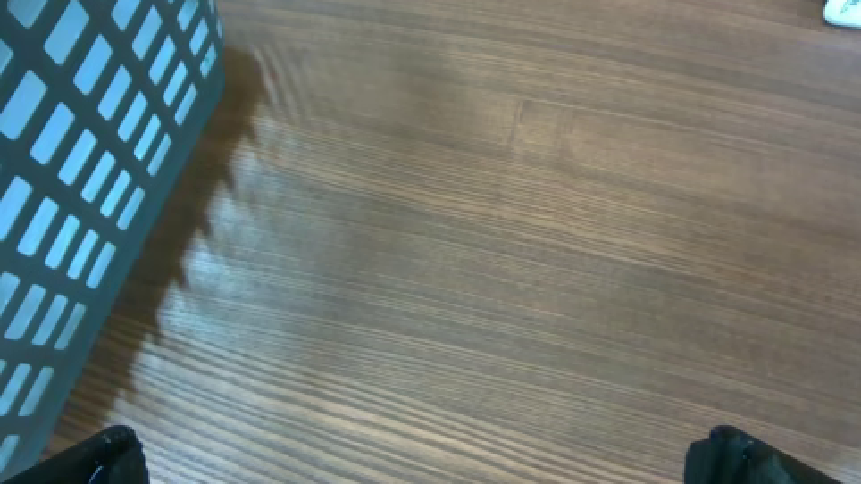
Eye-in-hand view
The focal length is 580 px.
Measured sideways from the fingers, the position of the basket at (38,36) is 0.148 m left.
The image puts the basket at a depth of 0.219 m.
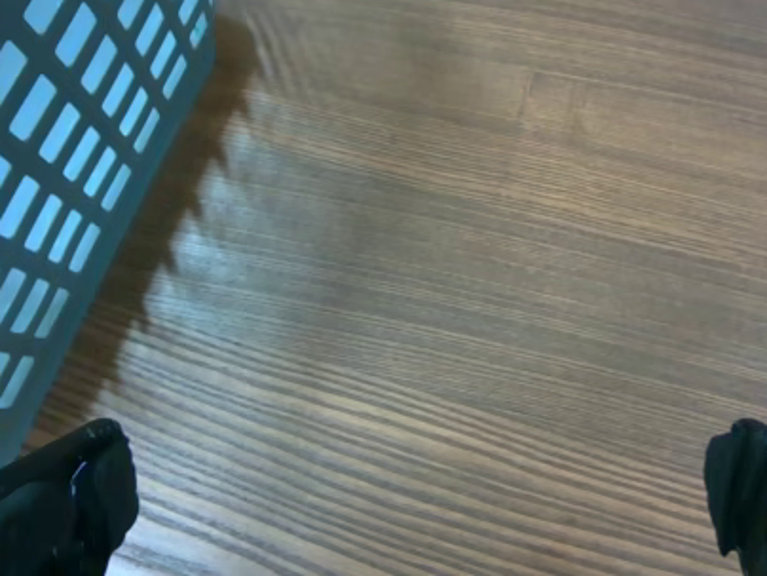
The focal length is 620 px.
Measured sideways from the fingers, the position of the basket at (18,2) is 0.148 m left.
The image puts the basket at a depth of 0.219 m.
